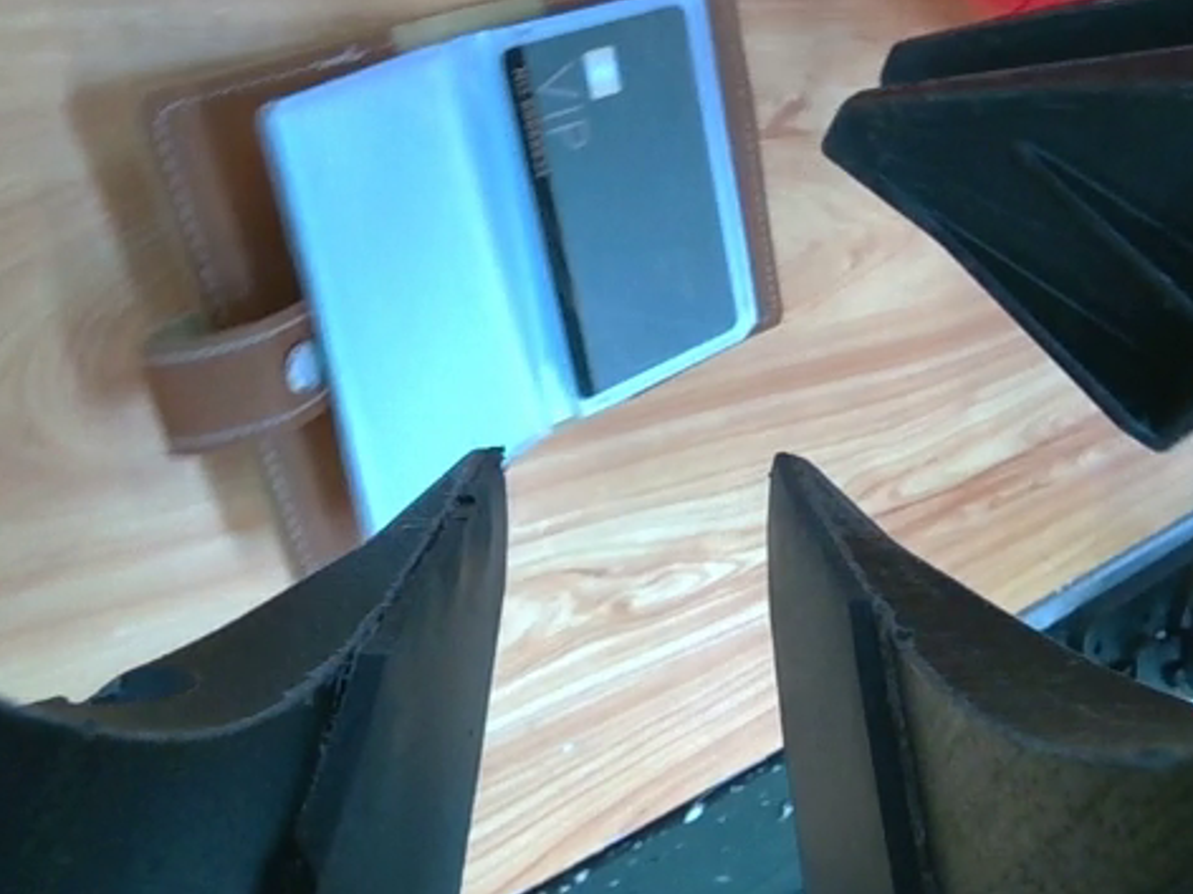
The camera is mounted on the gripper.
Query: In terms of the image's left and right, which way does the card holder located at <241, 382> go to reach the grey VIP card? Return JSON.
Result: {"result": "right"}
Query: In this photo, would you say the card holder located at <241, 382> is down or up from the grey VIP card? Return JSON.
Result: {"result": "down"}
